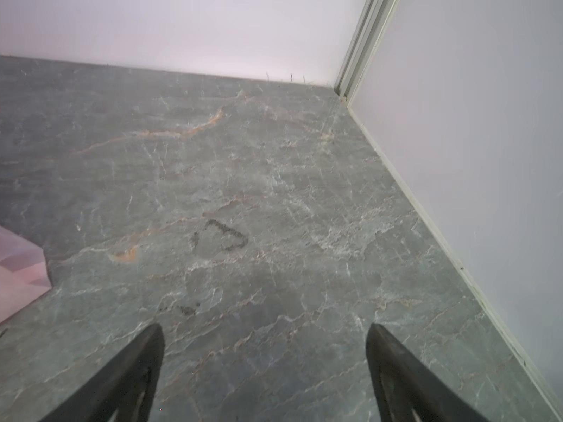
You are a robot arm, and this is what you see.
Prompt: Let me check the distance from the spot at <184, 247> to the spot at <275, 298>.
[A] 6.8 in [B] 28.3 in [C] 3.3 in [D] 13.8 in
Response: C

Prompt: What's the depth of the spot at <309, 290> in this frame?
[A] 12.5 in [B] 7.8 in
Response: B

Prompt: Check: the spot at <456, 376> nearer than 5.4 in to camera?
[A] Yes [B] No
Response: B

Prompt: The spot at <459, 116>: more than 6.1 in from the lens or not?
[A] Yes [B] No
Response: A

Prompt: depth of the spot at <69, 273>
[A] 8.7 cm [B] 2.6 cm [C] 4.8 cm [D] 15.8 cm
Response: D

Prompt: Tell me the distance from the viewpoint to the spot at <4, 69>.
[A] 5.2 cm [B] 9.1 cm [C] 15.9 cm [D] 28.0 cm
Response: D

